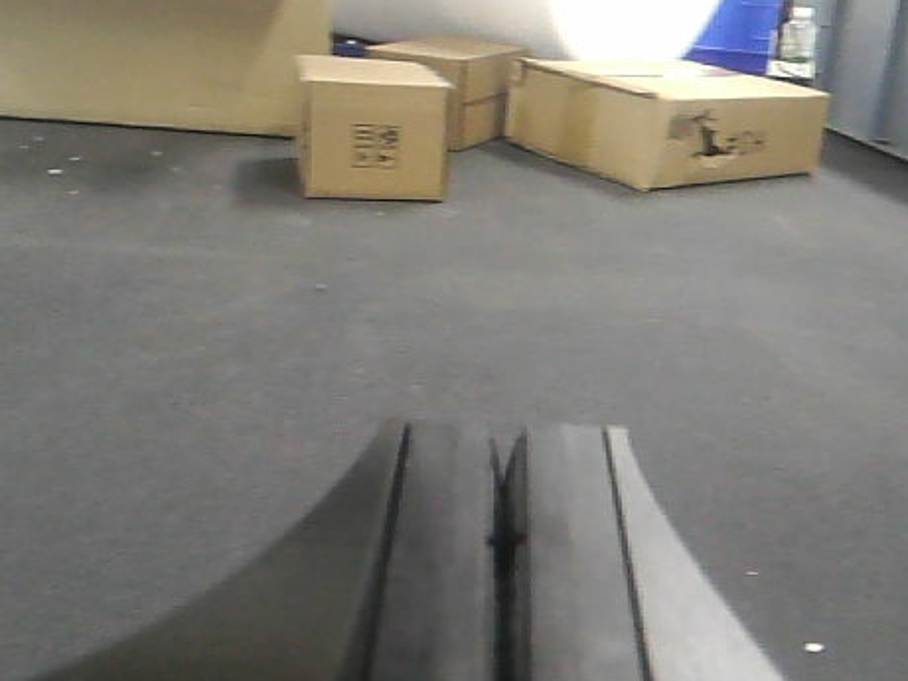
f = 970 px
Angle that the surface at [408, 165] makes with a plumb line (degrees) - 2°
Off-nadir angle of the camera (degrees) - 67°
